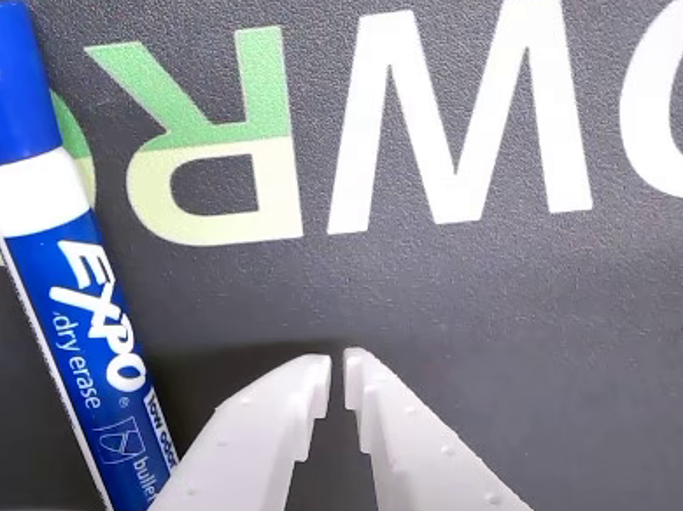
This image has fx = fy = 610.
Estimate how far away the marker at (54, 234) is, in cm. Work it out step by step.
Real size ≈ 1.6 cm
Edge pixels: (4, 256), (95, 217)
Apparent size = sqrt((95 - 4)^2 + (256 - 217)^2) = 99 px
Distance = focal length * real size / apparent size = 610 * 1.6 / 99 = 9.9 cm
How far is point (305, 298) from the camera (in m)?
0.125
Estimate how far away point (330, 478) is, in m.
0.145
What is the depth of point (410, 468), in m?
0.089
